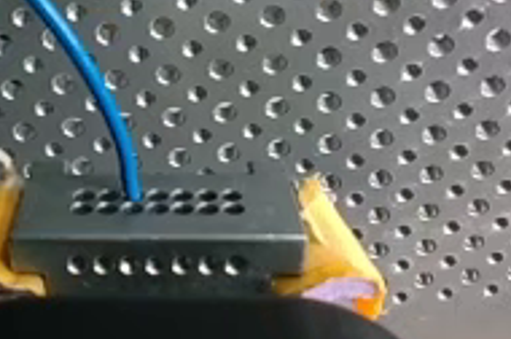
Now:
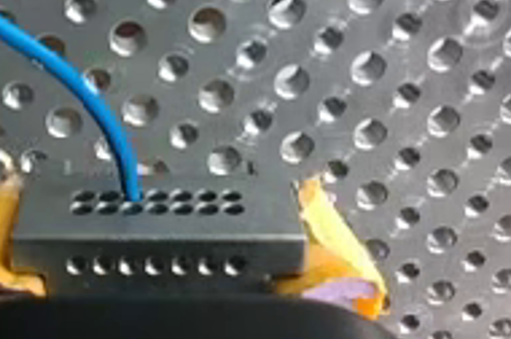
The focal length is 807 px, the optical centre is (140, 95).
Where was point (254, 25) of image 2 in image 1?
out of view
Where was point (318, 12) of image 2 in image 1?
out of view
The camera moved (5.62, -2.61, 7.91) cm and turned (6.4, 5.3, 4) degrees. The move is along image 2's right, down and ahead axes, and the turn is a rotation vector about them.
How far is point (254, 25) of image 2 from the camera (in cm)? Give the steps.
In image 1: out of view, so can't triangulate
Depth by eye ≈ 20.2 cm
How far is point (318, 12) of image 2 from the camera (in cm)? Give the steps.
In image 1: out of view, so can't triangulate
Depth by eye ≈ 20.2 cm
